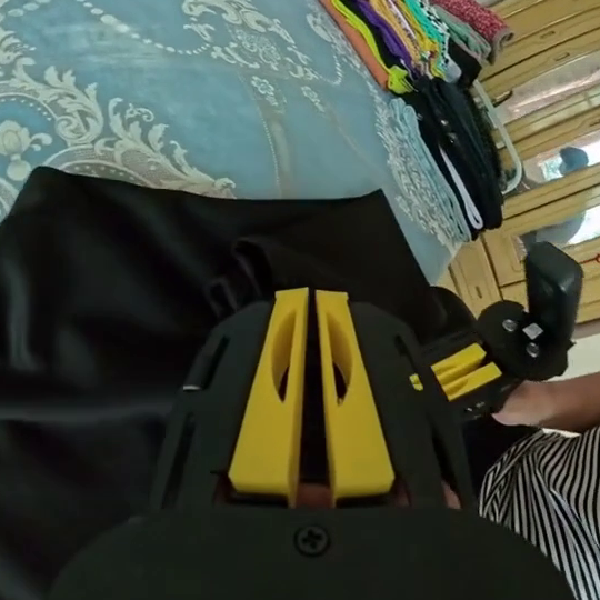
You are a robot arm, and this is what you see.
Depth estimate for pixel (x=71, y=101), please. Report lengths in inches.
10.6
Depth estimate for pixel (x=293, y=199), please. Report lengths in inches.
18.1
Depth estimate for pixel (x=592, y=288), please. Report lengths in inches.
61.5
